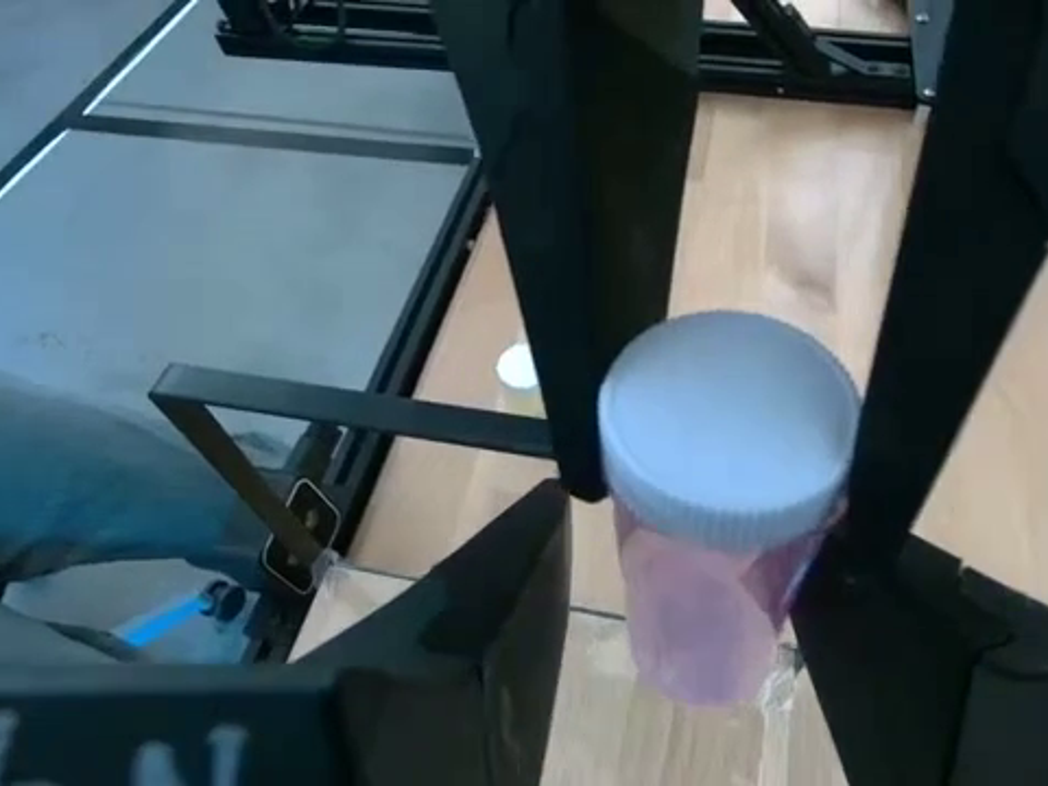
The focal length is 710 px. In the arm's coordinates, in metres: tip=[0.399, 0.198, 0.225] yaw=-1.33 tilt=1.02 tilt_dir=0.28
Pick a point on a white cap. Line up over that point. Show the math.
White cap: pixel (721, 472)
Going straight down, the gripper lands at: (685, 509)
Offset right in the picture ≈ 0.002 m
Offset up in the picture ≈ -0.018 m (as if seen from straight overhead; perspective puts the point's pixel above the landing spot)
Picture right, in the arm's axes = (cos(yaw), sin(yaw)) = (cos(-1.33), sin(-1.33)) = (0.238, -0.971)
Picture up, in the arm's axes = (-sin(yaw), cos(yaw)) = (0.971, 0.238)
Move = offset right × picture right + offset up × picture up = 0.002 × (0.238, -0.971) + (-0.018) × (0.971, 0.238) = (-0.017, -0.006) m
Target = tip + move = (0.399, 0.198) + (-0.017, -0.006) = (0.382, 0.192) m
Distance to move = √((-0.017)² + (-0.006)²) = 0.018 m
Lined up before the move (within 0.02 m)? 0.018 < 0.02, so yes
